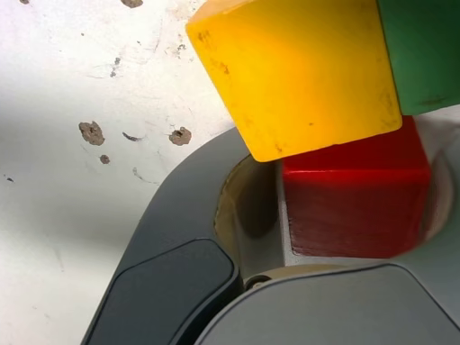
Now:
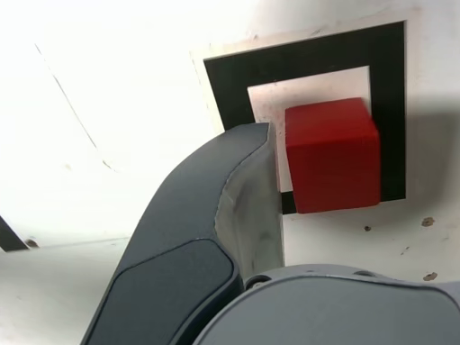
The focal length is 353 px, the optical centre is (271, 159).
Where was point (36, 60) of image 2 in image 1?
out of view
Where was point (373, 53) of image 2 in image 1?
out of view
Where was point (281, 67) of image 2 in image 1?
out of view
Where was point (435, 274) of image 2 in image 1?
[186, 131]
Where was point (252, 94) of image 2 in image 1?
out of view
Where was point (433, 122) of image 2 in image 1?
out of view
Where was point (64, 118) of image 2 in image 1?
out of view
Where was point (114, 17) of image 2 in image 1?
out of view
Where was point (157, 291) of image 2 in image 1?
on the gripper
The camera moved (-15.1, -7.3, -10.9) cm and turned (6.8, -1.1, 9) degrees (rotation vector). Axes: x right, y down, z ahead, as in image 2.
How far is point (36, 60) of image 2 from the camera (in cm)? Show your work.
Match in image 1: out of view, so can't triangulate
Estimated depth: about 17.7 cm
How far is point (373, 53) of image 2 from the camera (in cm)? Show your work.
Match in image 1: out of view, so can't triangulate
Estimated depth: about 16.9 cm
